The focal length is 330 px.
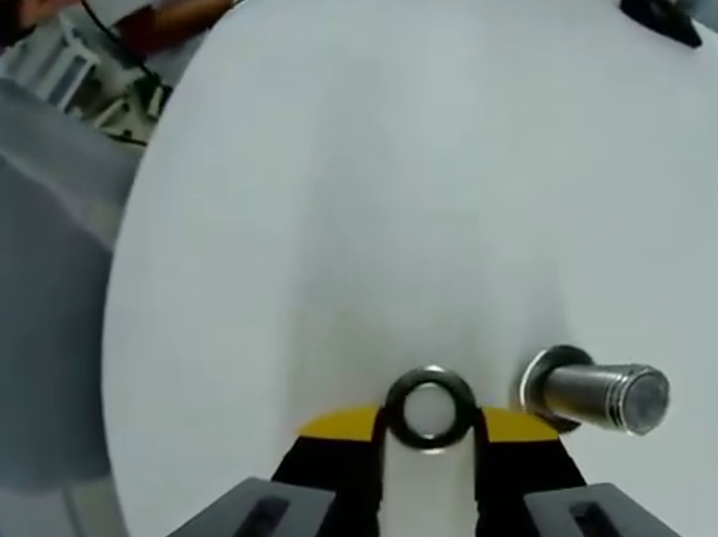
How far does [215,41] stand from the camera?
0.23 meters

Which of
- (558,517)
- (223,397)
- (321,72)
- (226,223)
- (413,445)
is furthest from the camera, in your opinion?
(321,72)

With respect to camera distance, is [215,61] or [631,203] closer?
[631,203]

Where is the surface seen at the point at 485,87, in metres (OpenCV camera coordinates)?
(0.067, -0.102, 0.156)

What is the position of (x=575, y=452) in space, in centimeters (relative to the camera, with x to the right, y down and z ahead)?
(8.5, 7.8, 9.9)

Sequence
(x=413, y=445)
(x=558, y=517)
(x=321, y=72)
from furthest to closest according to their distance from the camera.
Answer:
(x=321, y=72) → (x=413, y=445) → (x=558, y=517)

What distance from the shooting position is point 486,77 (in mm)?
158

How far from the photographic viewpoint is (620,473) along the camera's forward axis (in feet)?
0.29

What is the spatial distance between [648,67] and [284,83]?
10.68 inches

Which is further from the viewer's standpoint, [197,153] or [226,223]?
[197,153]

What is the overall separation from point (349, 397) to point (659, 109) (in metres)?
0.26

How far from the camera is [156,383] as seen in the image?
0.14 metres

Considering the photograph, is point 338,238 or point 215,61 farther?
point 215,61

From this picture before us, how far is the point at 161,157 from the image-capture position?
18.9 cm

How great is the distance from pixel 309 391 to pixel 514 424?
8.1 centimetres

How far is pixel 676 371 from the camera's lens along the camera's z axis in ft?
0.31

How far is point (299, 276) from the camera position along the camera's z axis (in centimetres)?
14.3

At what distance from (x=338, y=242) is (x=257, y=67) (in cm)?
15.5

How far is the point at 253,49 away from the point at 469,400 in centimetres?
27.1

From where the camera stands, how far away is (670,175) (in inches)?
4.73

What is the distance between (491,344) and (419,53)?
17.4 centimetres

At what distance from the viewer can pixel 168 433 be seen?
0.444 feet

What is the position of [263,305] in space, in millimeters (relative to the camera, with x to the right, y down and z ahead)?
(-43, 16, 143)
